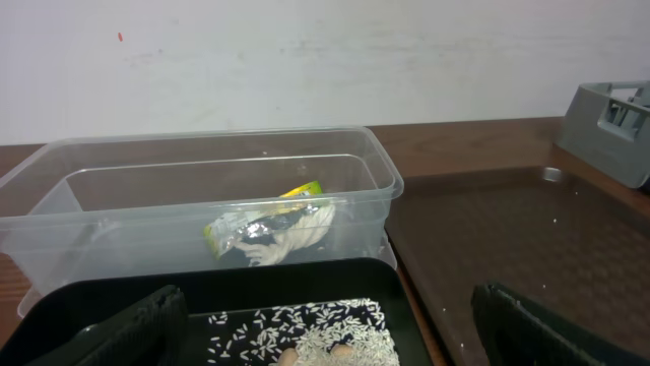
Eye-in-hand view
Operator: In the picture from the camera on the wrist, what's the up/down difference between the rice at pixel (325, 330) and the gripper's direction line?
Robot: 14.5 cm down.
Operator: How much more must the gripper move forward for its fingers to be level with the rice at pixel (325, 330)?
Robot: 11.0 cm.
